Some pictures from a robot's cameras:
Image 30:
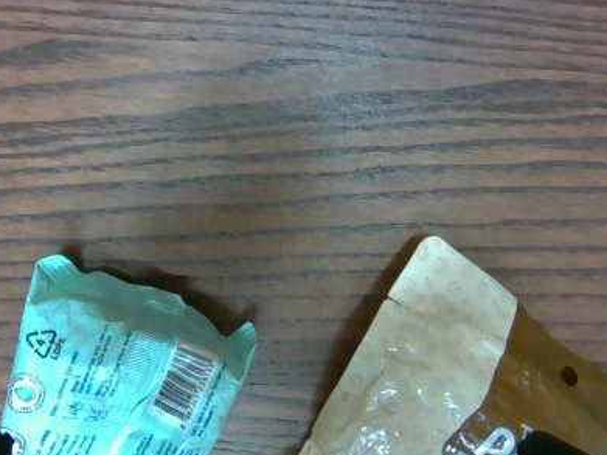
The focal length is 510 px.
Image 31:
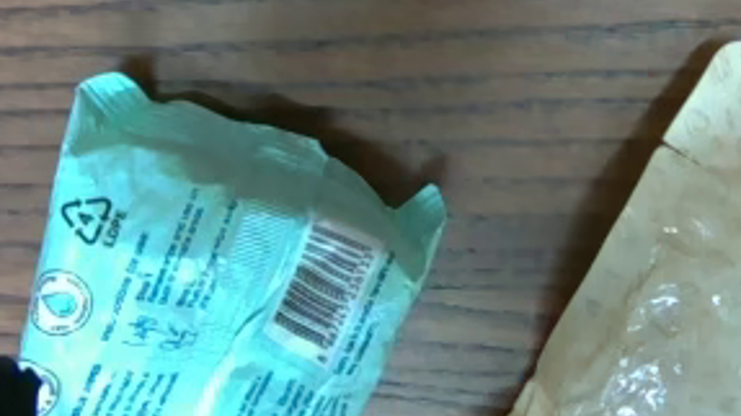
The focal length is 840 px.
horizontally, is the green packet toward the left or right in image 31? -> left
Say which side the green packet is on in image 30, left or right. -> left
